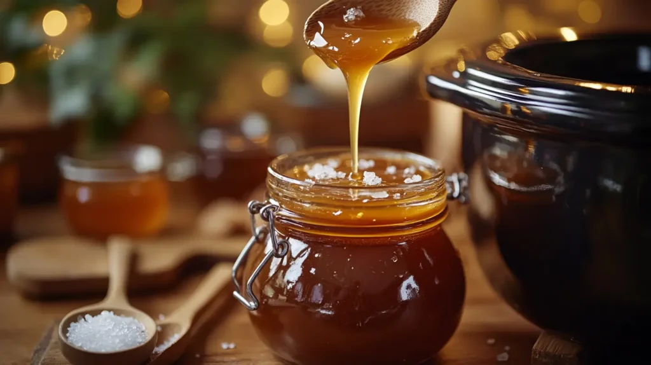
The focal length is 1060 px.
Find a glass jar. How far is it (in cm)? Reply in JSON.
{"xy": [352, 266], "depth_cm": 47.2}
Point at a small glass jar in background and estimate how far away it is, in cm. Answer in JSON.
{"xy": [115, 192], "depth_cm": 67.2}
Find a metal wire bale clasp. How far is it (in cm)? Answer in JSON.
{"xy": [259, 238], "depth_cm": 50.8}
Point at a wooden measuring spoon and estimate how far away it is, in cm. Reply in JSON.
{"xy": [189, 315], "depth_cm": 53.9}
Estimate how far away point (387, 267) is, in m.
0.47
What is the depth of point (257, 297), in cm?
49.3
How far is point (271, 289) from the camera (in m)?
0.49
